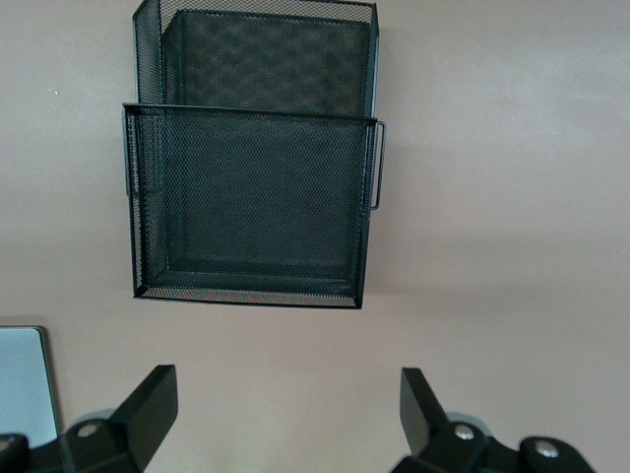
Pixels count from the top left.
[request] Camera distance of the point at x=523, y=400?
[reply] 612 mm
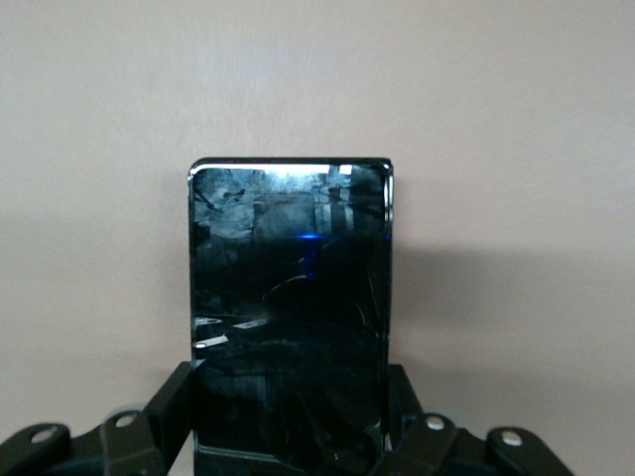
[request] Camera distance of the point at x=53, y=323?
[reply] 168 mm
